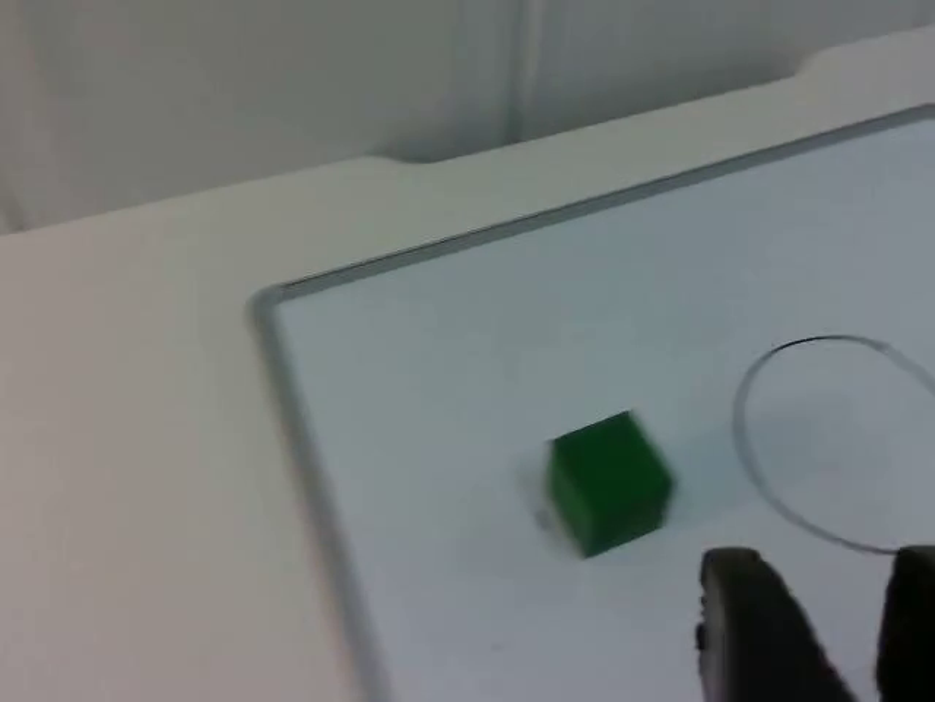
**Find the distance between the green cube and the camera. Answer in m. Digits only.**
0.455

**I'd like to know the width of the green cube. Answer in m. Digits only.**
0.064

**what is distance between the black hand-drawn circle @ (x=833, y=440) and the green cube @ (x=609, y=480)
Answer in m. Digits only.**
0.161

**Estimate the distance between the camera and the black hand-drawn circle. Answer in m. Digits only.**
0.530

